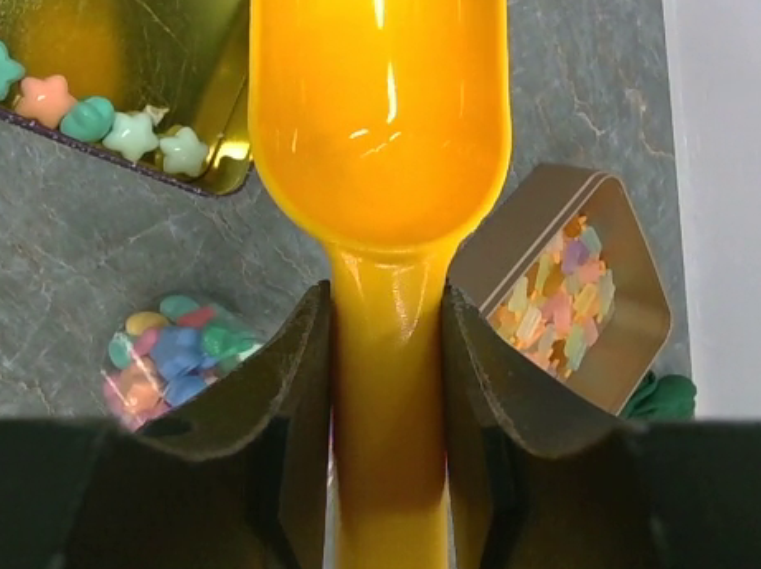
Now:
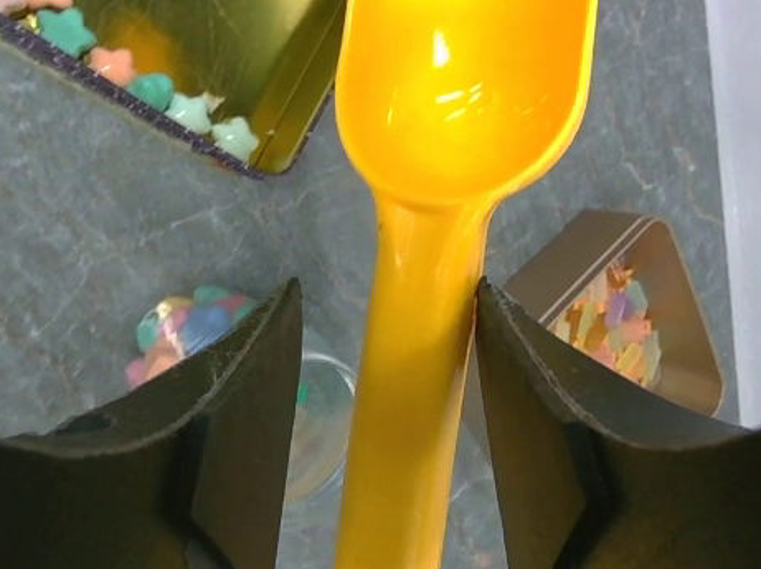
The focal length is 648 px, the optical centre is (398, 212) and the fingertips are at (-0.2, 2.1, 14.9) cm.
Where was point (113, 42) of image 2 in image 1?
[43, 69]
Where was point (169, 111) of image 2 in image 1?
[112, 134]
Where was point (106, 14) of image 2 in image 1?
[32, 38]
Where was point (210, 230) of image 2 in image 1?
[169, 239]
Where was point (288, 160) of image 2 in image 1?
[239, 179]
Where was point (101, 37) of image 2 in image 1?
[30, 65]
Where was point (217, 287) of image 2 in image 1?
[183, 295]
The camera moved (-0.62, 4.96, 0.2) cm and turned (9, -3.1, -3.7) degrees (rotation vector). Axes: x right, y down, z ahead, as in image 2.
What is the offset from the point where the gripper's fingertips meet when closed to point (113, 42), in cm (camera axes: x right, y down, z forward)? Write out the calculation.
Match in image 1: (43, 69)
Lens distortion: small
With the camera's turn undone = (43, 69) rotated by (-9, 3.1, 3.7) degrees = (101, 155)
Disparity in y = 155 - 42 = 113 px
Pixels from centre = 155 - 212 = -57 px
Depth = (focal length * move down - pixels from centre * move ahead) / disparity = (648 * 4.96 - (-57) * 0.2) / 113 = (3214.08 - (-11.4)) / 113 = 3225.48 / 113 = 28.5 cm
Right of the camera ~ -12.7 cm
Down from the camera ~ -7.6 cm
Offset = (right, down, depth) - fingertips = (-12.7, -7.6, 28.5) - (-0.2, 2.1, 14.9) = (-12.5, -9.7, 13.6) cm
Is that point where the fingertips would close? no
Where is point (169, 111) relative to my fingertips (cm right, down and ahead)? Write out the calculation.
Match in image 1: (112, 134)
Lens distortion: small
With the camera's turn undone = (112, 134) rotated by (-9, 3.1, 3.7) degrees = (157, 220)
Disparity in y = 220 - 111 = 109 px
Pixels from centre = 220 - 212 = 8 px
Depth = (focal length * move down - pixels from centre * move ahead) / disparity = (648 * 4.96 - 8 * 0.2) / 109 = (3214.08 - 1.6) / 109 = 3212.48 / 109 = 29.5 cm
Right of the camera = (x - centre x) * depth / focal length = (169 - 398) * 29.5 / 648 = -10.4 cm
Down from the camera = (y - centre y) * depth / focal length = (111 - 212) * 29.5 / 648 = -4.6 cm
Offset = (right, down, depth) - fingertips = (-10.4, -4.6, 29.5) - (-0.2, 2.1, 14.9) = (-10.2, -6.7, 14.6) cm
Is that point where the fingertips would close? no
